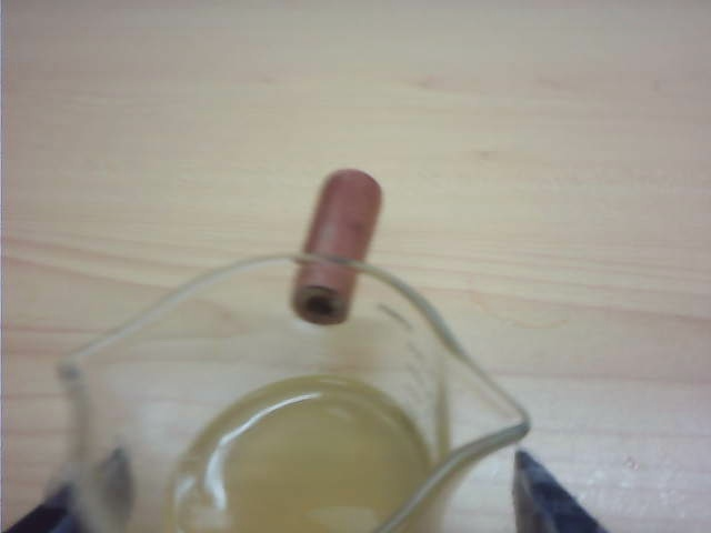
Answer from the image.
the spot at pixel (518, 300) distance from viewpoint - 164 mm.
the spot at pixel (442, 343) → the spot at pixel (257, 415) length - 58 mm.
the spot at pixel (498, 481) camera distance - 120 mm.
